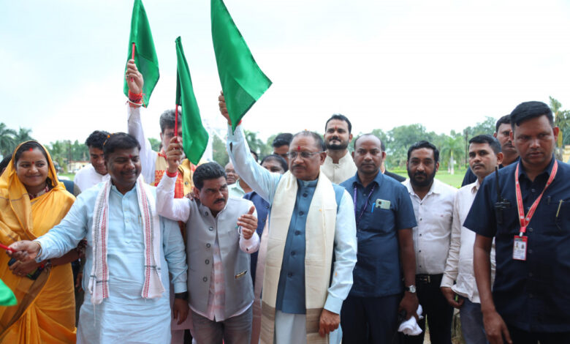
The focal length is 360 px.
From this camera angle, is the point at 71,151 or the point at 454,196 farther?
the point at 71,151

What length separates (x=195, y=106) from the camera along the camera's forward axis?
3.22 m

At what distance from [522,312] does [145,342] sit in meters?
2.74

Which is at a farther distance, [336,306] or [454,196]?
[454,196]

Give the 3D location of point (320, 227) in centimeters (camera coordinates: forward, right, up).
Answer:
(288, 29, -45)

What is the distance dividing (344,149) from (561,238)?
2.91m

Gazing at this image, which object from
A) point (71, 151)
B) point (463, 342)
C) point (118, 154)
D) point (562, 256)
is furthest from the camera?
point (71, 151)

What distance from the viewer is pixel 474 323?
10.5 feet

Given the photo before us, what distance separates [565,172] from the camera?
2459mm

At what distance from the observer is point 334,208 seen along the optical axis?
2.98m

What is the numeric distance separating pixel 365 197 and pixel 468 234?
3.28 ft

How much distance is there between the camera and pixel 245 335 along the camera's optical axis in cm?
336

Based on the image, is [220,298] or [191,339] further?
[191,339]

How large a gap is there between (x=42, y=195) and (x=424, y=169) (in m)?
3.63

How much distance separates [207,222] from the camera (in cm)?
322

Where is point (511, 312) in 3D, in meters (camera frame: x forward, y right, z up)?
(2.51, 1.59, -0.99)

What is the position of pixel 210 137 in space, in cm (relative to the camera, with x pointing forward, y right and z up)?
(2144, -445, 208)

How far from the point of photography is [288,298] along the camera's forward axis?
2844 mm

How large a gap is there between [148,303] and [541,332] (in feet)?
9.26

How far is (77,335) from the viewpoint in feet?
9.42

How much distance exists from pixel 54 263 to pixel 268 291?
1.89 m

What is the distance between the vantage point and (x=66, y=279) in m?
3.22

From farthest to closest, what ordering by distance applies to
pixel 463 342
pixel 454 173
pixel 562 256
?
pixel 454 173 > pixel 463 342 > pixel 562 256
